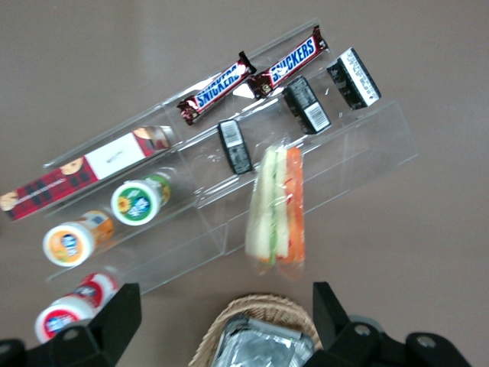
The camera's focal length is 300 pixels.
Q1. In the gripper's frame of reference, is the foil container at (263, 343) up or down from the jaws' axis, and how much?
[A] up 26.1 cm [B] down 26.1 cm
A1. B

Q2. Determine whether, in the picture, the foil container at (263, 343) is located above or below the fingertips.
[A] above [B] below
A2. B

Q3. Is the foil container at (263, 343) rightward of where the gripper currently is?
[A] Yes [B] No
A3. A

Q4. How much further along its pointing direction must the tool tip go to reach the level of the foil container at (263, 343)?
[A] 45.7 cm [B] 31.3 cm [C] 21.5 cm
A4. B

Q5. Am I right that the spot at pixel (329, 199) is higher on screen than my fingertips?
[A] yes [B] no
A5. A

